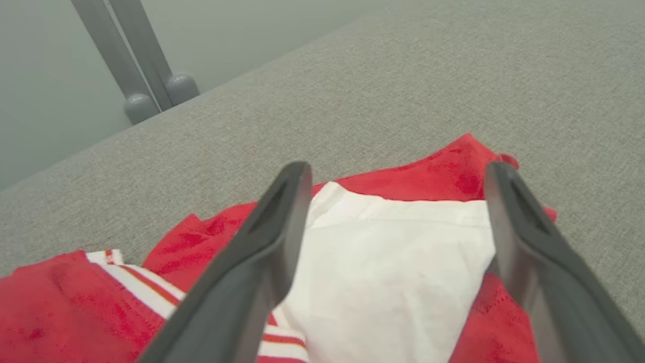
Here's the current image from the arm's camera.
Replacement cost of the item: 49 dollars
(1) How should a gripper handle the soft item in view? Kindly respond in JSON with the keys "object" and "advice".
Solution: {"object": "red and white fabric", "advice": "Pinch a raised fold gently and lift slowly, so that the material does not snag or stretch."}
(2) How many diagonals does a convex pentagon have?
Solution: A convex pentagon has five diagonals.
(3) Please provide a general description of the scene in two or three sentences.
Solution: Red and white fabric, with striped trim on one part, lies loosely on a grey textured surface. Two dark gripper fingers extend into the foreground on either side of the white portion. In the upper left, a pair of grey bars with rounded ends stands against a pale background.
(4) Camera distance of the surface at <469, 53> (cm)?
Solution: 39.4 cm
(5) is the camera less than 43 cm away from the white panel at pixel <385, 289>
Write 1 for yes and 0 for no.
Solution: 1
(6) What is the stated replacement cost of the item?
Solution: The stated replacement cost is 49 dollars.
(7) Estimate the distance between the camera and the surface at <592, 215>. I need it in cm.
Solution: 25.3 cm
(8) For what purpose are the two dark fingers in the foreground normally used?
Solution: They are normally used to grasp and hold objects.
